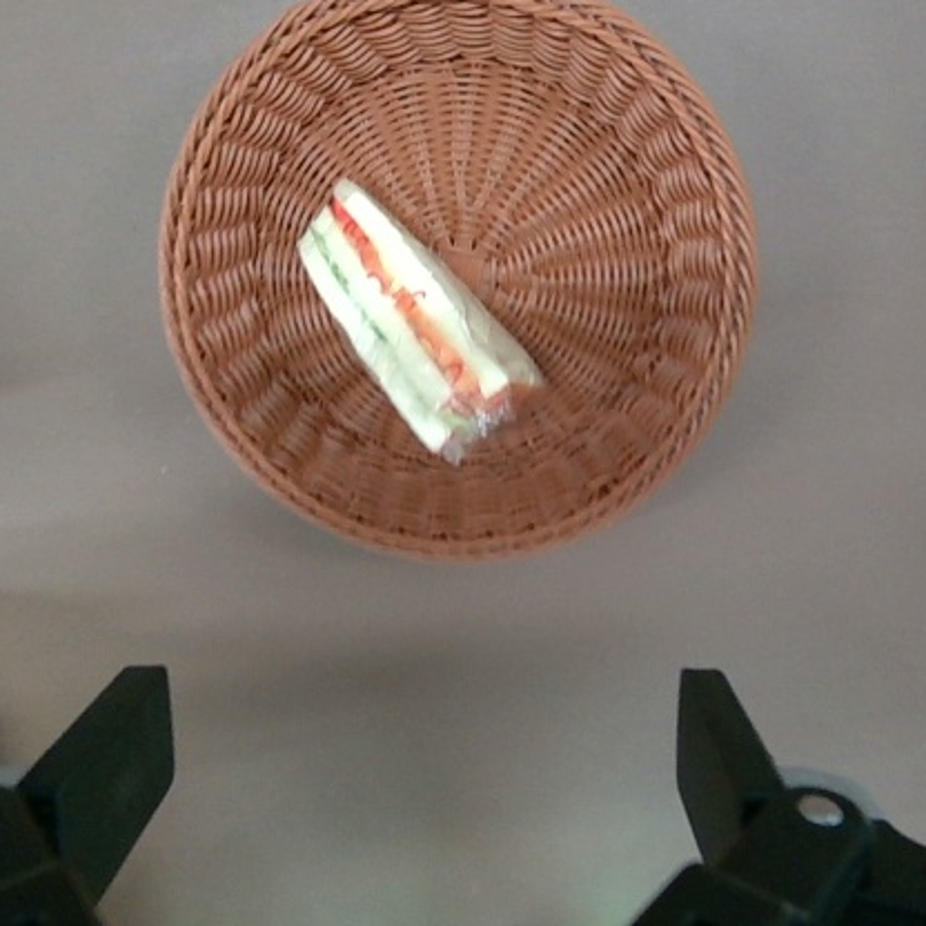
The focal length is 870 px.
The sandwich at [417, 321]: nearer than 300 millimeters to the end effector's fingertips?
yes
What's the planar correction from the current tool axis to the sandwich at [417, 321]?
left by 22 millimeters, up by 51 millimeters
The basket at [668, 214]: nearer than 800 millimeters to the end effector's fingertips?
yes
